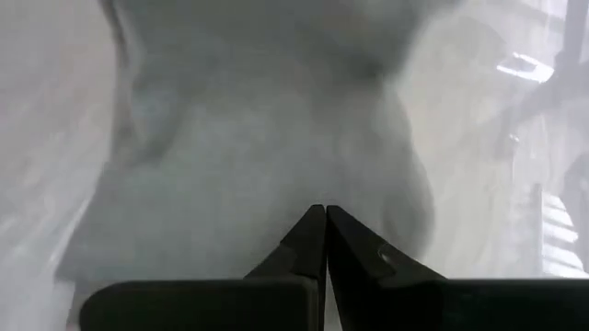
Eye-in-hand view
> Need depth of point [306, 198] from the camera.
Somewhere near 4.8 inches.
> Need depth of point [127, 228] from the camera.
Somewhere near 4.2 inches.
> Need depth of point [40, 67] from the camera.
Somewhere near 4.8 inches.
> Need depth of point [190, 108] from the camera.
Somewhere near 4.9 inches.
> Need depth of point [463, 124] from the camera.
Somewhere near 5.8 inches.
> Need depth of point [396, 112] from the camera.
Somewhere near 5.6 inches.
